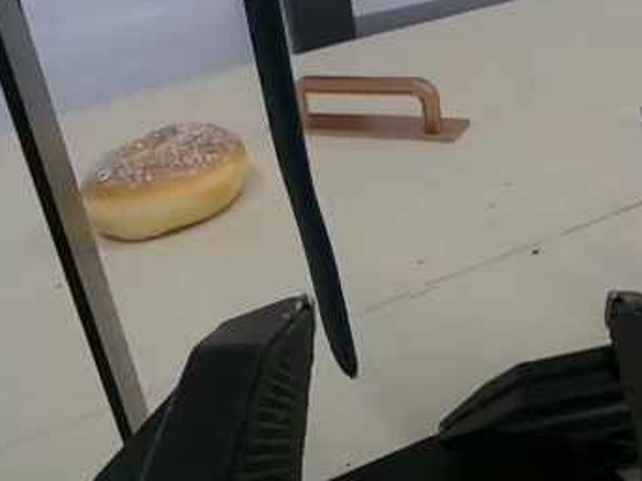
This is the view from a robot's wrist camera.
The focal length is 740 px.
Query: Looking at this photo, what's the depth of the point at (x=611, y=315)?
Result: 10.1 cm
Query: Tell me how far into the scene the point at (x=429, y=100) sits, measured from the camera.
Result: 46.5 cm
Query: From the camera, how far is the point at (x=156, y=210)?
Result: 40.3 cm
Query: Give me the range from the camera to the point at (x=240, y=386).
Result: 7.1 cm
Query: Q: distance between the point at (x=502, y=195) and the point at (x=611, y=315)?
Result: 30.0 cm
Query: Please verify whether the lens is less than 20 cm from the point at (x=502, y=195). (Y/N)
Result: N
